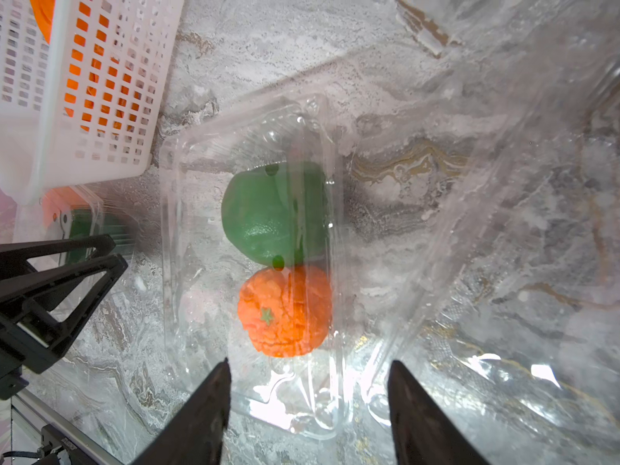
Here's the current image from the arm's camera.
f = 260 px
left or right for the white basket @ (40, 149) left
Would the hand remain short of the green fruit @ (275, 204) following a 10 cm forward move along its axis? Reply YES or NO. NO
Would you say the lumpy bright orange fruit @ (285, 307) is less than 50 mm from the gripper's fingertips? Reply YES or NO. NO
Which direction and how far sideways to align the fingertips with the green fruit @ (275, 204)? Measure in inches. left: 0.7
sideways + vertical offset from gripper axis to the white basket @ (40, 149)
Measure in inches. left: 8.0, then up: 1.9
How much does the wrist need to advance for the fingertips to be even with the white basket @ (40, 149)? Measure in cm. 13.7
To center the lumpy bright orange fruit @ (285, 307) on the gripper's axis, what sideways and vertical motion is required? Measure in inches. left: 0.5, then down: 0.9
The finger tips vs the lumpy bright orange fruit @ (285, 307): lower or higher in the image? lower
